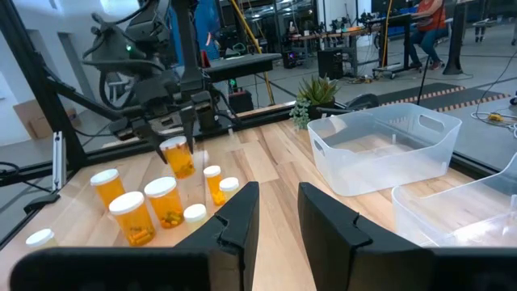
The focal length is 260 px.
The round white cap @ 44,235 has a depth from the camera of 31.4 centimetres.
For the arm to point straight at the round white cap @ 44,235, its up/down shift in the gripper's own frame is 15.7 centimetres down.
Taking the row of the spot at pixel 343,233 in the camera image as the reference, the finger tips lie above it.
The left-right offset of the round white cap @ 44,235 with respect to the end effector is 27.1 centimetres left.
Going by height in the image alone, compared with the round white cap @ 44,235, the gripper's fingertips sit higher.
